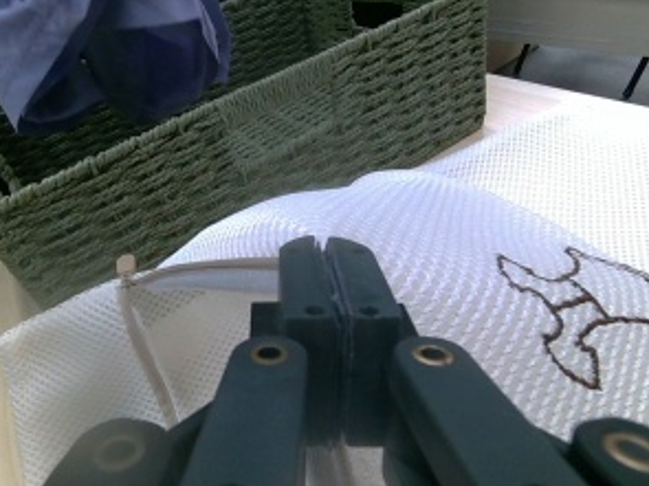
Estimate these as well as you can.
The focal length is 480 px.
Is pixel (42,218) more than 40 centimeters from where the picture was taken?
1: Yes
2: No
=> 2
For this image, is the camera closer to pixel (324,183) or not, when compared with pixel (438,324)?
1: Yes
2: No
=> 2
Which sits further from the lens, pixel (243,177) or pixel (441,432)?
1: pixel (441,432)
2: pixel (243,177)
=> 2
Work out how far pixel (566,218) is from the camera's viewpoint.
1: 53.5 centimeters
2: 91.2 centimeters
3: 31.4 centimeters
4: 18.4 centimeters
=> 3
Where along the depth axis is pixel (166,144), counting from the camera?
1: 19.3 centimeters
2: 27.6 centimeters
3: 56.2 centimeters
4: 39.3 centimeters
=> 2
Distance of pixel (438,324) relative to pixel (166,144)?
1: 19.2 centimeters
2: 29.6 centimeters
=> 1
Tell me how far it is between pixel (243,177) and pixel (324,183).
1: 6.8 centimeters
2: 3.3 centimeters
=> 1
